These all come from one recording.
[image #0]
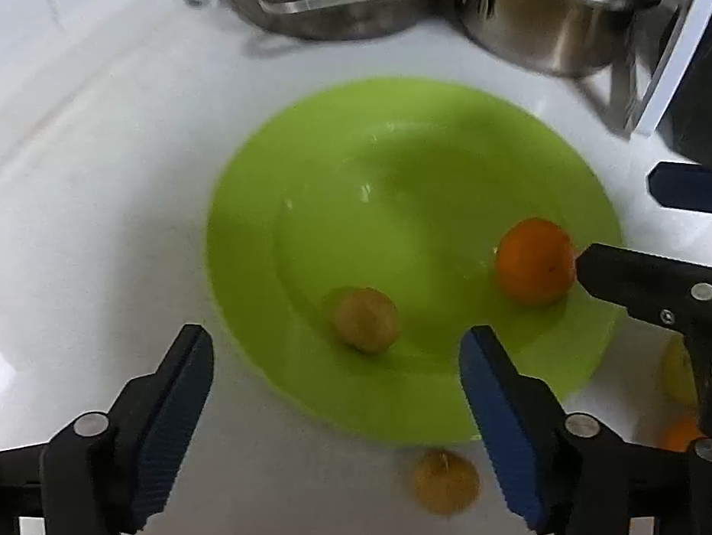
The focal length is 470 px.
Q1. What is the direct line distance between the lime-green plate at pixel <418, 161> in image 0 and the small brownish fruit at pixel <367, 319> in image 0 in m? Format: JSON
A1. {"estimate_m": 0.118}

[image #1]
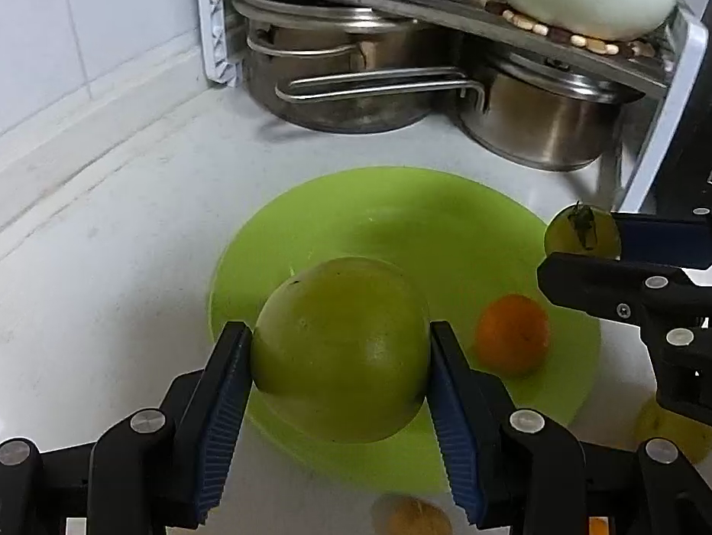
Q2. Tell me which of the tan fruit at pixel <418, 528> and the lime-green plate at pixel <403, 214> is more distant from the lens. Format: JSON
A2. {"estimate": "lime-green plate"}

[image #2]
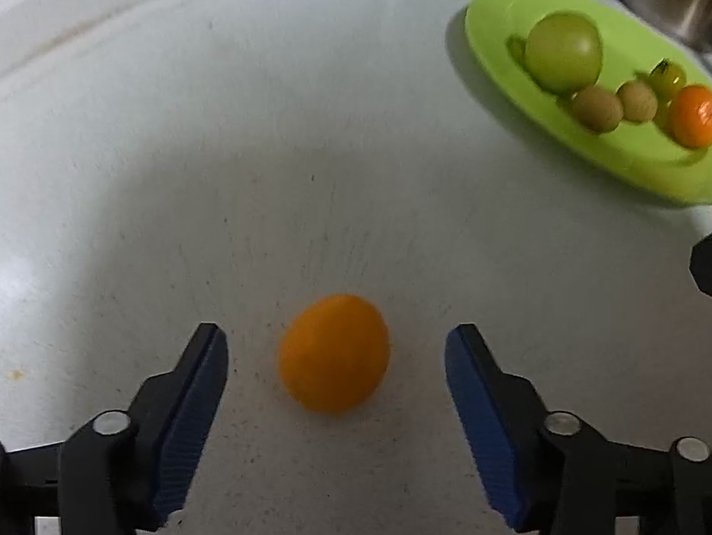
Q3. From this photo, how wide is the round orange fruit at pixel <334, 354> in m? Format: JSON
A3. {"estimate_m": 0.038}

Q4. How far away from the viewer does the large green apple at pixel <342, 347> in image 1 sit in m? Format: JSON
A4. {"estimate_m": 0.098}

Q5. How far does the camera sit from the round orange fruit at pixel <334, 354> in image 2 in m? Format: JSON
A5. {"estimate_m": 0.132}

